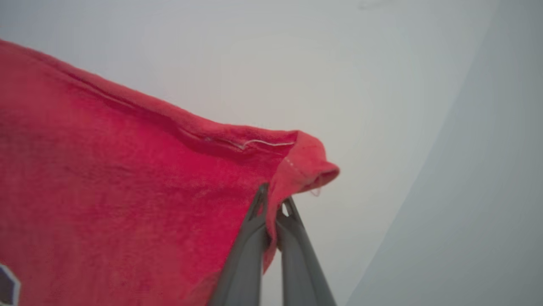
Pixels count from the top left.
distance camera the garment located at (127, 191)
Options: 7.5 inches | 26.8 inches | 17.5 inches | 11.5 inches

7.5 inches

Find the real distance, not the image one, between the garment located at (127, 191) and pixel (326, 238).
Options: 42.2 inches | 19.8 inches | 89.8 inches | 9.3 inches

9.3 inches

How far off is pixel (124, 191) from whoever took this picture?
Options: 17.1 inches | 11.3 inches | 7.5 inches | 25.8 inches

7.5 inches

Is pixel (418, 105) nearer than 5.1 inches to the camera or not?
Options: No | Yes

No

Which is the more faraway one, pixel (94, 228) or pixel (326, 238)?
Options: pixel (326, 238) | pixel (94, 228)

pixel (326, 238)

